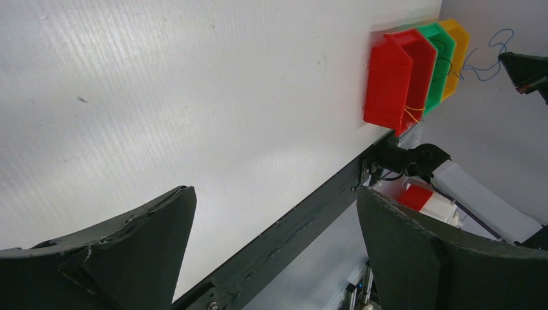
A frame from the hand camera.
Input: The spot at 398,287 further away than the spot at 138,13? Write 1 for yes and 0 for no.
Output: 0
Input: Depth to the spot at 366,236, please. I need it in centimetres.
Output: About 13.2 cm
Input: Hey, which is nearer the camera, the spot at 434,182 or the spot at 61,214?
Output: The spot at 61,214
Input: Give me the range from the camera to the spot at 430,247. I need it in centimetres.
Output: About 7.7 cm
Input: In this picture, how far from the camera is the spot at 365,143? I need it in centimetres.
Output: About 62.6 cm
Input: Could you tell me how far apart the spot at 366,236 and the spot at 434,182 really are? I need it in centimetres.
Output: About 52.5 cm
